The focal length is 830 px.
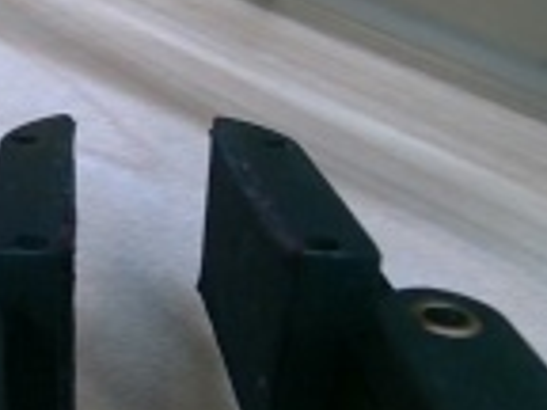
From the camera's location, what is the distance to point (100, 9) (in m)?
0.140

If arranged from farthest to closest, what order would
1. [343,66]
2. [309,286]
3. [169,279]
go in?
[343,66]
[169,279]
[309,286]

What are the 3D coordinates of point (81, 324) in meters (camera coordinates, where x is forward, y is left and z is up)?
(0.115, 0.027, -0.017)

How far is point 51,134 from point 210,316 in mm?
36

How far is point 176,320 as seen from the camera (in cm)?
11.8

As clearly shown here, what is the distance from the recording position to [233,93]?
137 mm

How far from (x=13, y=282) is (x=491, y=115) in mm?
95

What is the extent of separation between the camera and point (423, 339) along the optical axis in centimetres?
7.2

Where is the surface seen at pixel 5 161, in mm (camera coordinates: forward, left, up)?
(86, 29, 5)

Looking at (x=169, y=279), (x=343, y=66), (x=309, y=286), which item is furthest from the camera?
(x=343, y=66)

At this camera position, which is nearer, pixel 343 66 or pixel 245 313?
pixel 245 313

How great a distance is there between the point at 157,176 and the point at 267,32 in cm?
3.4

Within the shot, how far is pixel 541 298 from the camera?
130mm

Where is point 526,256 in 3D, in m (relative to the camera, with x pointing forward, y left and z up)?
(0.133, -0.035, -0.007)

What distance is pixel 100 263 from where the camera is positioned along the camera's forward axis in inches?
4.70

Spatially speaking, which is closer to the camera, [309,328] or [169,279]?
[309,328]

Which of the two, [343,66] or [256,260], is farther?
[343,66]

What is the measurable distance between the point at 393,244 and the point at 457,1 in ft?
0.163

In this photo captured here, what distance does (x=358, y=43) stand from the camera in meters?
0.146

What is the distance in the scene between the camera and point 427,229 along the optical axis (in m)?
0.132

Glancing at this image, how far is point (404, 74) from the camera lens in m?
0.145

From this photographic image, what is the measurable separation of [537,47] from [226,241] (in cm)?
8.3

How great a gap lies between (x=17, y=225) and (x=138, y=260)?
0.157ft
